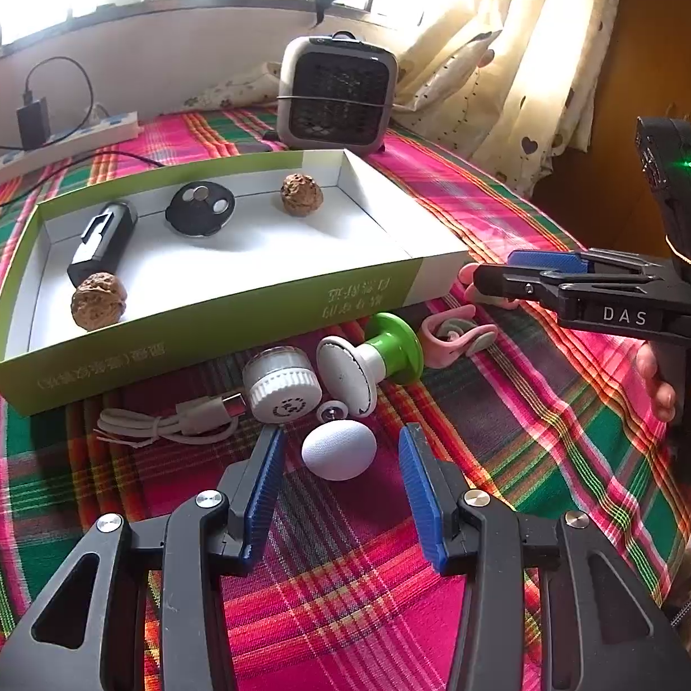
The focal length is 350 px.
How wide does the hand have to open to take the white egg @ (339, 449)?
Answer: 1.0 inches
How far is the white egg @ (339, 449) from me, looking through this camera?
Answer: 4.3 inches
